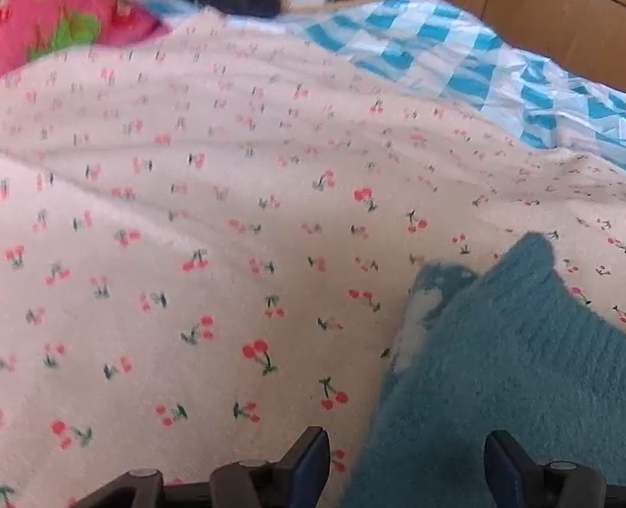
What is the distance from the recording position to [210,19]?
585 mm

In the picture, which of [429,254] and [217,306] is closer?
[217,306]

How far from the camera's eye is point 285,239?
0.287 metres

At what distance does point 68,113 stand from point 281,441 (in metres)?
0.316

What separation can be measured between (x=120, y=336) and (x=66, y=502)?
0.080 meters

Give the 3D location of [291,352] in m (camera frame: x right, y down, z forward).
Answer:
(-0.010, 0.043, 0.223)

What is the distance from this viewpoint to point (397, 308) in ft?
0.868

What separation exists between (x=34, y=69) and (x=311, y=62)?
299mm

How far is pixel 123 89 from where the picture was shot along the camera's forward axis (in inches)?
16.08

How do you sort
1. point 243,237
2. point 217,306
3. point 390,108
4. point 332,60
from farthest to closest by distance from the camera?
point 332,60 → point 390,108 → point 243,237 → point 217,306

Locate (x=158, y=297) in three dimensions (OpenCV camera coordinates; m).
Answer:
(-0.074, 0.019, 0.232)

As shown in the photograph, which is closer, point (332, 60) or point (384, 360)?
point (384, 360)

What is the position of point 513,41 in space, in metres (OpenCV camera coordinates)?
(0.801, -0.935, 1.890)

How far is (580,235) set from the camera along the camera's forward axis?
342 mm

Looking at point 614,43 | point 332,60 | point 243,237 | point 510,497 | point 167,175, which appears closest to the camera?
point 510,497

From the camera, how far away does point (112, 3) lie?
0.531m

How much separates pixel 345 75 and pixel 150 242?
13.97 inches

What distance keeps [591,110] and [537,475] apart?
0.729 metres

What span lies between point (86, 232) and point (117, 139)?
0.337 feet

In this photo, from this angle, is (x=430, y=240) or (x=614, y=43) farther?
(x=614, y=43)

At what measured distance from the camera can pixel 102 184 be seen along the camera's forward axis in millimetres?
290

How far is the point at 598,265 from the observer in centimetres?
33.0

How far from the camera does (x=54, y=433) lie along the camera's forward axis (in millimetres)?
168
